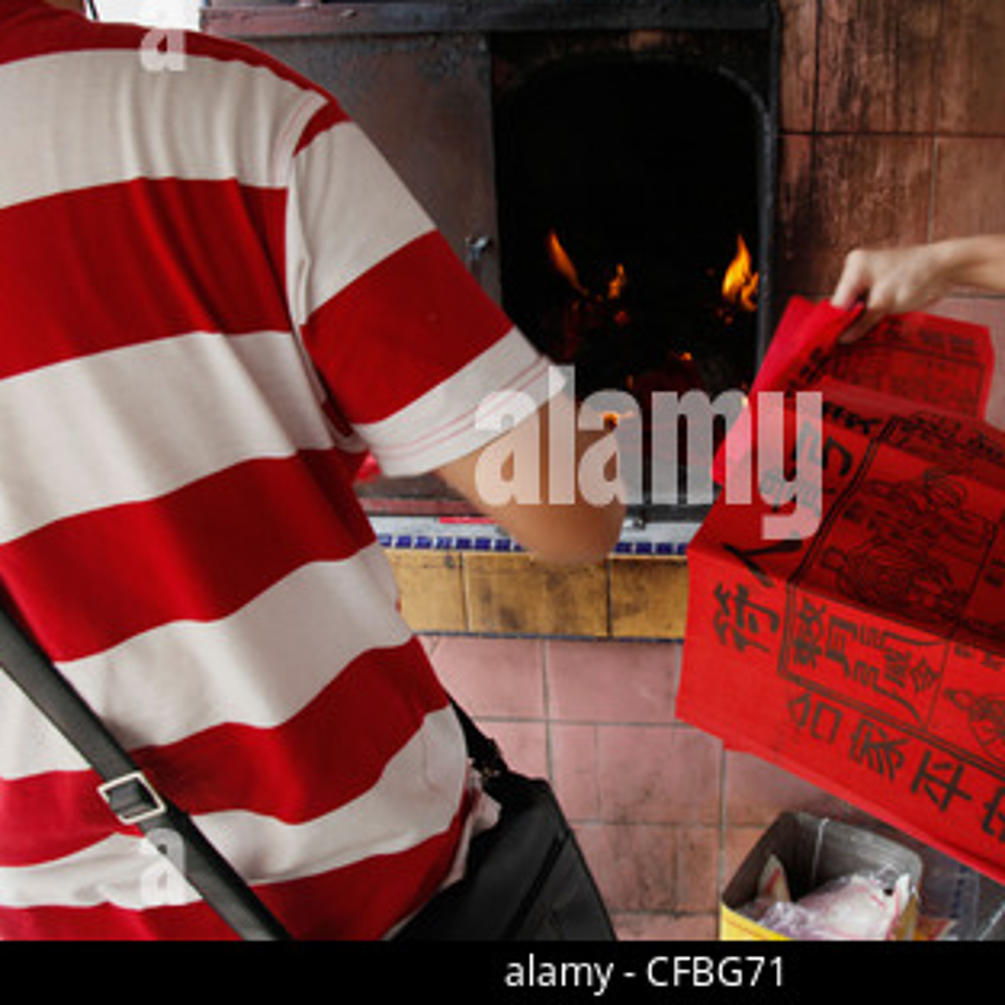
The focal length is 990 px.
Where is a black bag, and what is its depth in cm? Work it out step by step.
Pixel: (518, 878)
Opposite edges: (396, 939), (569, 830)
Apparent span = √((569 - 396)² + (939 - 830)²) = 204 px
Real span ≈ 17.0 cm
Depth = focal length × real span / apparent span = 990 × 17.0 / 204 = 82.5 cm
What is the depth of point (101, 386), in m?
0.587
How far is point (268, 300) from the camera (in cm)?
61.9
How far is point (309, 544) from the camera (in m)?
0.669
